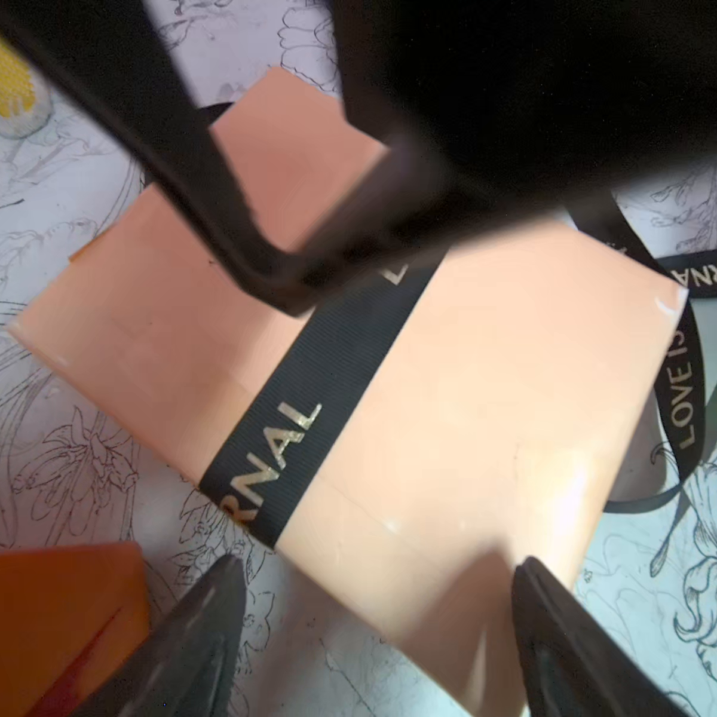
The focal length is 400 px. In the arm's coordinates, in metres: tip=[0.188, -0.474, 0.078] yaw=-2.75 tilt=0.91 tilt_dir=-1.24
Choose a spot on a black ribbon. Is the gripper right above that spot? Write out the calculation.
Black ribbon: pixel (682, 389)
Where the gripper would land: (382, 578)
Offset right in the image: about 0.142 m
Offset up in the image: about 0.067 m
Image right, in the arm's axes = (cos(yaw), sin(yaw)) = (cos(-2.75), sin(-2.75)) = (-0.924, -0.382)
Image up, in the arm's axes = (-sin(yaw), cos(yaw)) = (0.382, -0.924)
Move = offset right * image right + offset up * image up = 0.142 * (-0.924, -0.382) + 0.067 * (0.382, -0.924) = (-0.106, -0.116) m
Goal = tip + move = (0.188, -0.474) + (-0.106, -0.116) = (0.082, -0.590) m
Distance to move = sqrt((-0.106)^2 + (-0.116)^2) = 0.157 m
Lined up (within 0.02 m)? 0.157 >= 0.02, so no
